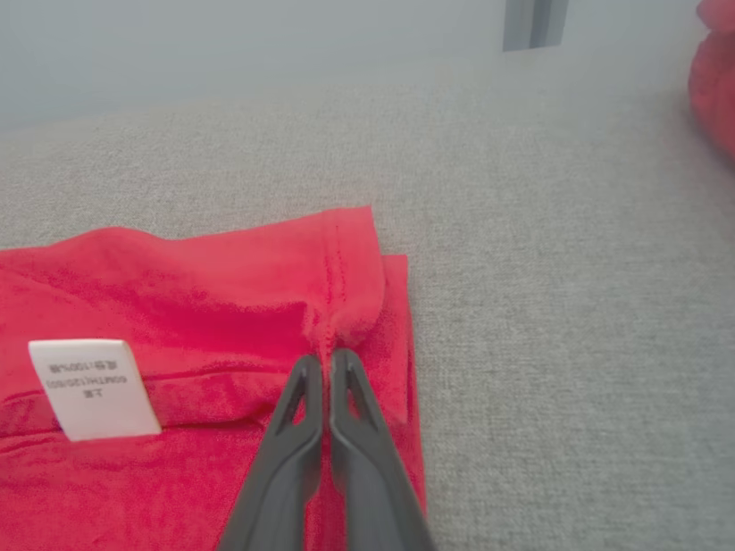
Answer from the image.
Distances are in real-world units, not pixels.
Going straight from pixel x=110, y=359 to pixel x=475, y=191 covers 15.1 cm.
Measured in 3D, the distance from pixel x=290, y=274 to pixel x=220, y=120 is 18.7 cm.
The distance from the camera to pixel x=506, y=127 is 22.8 cm.
Looking through the camera, pixel x=220, y=120 is about 28.6 cm away.
